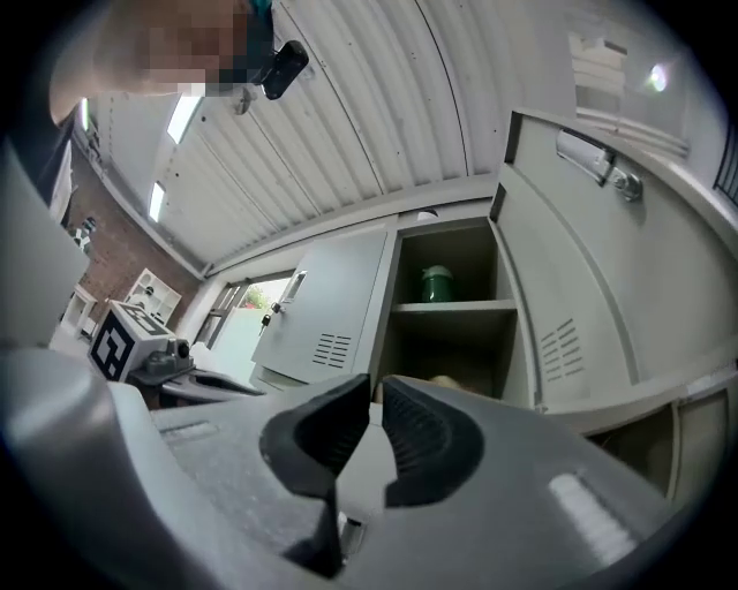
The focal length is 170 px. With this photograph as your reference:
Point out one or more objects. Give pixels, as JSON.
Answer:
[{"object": "ribbed metal ceiling", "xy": [346, 115]}]

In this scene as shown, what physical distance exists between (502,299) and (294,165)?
1887 mm

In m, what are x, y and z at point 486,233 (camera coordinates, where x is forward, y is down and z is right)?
(0.410, -0.156, 0.312)

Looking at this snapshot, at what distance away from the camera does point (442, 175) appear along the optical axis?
1235 millimetres

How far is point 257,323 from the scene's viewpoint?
1947 millimetres

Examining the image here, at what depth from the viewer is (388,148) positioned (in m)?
1.143

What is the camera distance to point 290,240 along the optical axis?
6.391ft

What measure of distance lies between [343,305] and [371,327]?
90mm

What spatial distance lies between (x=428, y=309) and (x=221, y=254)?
4131 millimetres

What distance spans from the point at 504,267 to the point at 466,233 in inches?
5.44

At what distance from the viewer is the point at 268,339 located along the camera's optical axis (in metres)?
0.378

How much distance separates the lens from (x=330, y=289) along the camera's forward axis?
417mm

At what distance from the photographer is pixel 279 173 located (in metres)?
1.442

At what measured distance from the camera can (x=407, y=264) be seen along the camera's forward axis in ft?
1.750

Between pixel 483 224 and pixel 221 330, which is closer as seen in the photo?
pixel 483 224

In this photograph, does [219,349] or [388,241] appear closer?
[388,241]

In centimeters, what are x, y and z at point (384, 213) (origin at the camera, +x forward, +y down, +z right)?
(144.9, -67.5, 11.9)

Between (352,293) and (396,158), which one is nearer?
(352,293)
